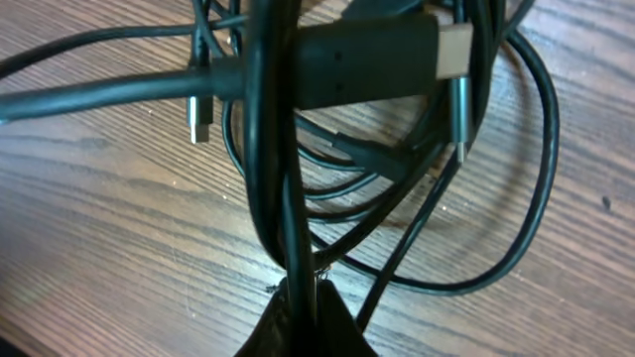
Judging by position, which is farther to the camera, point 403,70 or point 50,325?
point 50,325

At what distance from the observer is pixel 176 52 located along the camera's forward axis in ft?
0.545

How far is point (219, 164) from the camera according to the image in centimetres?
17.2

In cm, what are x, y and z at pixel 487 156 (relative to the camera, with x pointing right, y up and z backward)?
(7.3, 0.9, -13.5)

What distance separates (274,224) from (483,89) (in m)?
0.086

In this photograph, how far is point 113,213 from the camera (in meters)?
0.201

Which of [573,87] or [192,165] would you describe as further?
[192,165]

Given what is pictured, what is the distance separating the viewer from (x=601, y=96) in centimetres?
12.0

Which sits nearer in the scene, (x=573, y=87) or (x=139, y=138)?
(x=573, y=87)

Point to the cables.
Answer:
[283,149]

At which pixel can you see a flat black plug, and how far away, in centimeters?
(377,59), 7.5 centimeters

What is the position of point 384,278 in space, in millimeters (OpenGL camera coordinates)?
(33, -48, -153)

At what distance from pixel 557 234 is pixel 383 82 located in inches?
4.40

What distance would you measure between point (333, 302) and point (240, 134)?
11.2 cm

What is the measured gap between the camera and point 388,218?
0.152 meters

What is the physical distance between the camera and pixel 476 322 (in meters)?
0.150

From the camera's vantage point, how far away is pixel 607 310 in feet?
0.439

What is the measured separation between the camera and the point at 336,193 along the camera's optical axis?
155 mm

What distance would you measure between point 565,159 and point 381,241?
8.3 centimetres
